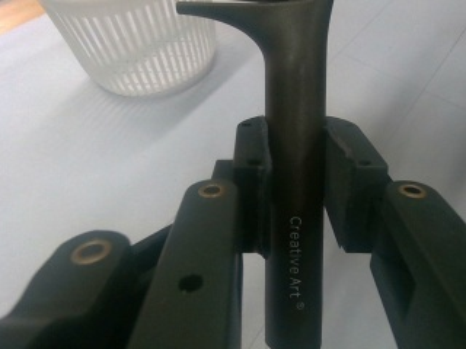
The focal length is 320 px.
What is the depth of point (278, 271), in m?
0.09
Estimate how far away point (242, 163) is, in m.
0.08
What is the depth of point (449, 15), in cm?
37.2
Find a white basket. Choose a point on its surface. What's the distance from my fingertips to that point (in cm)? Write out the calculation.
Where the fingertips would meet: pixel (287, 161), depth ≈ 10.8 cm
White basket: pixel (143, 47), depth ≈ 23.8 cm
Ahead = object depth - fingertip depth = 23.8 - 10.8 = 13.0 cm
Right of the fingertips ≈ -10.4 cm
Down from the fingertips ≈ -9.2 cm
Total distance = √(ahead² + right² + down²) = √(13.0² + (-10.4)² + (-9.2)²) = 19.0 cm
